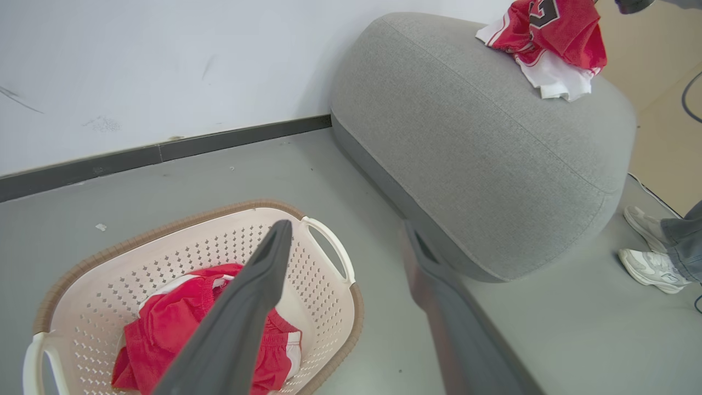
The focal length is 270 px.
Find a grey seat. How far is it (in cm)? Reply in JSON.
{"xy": [482, 153], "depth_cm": 41.8}
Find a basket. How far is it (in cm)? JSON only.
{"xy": [323, 307], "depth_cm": 38.0}
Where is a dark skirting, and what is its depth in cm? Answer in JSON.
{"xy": [165, 148], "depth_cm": 51.2}
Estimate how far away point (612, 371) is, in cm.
58.4
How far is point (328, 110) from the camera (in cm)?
73.7
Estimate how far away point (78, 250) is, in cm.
38.4
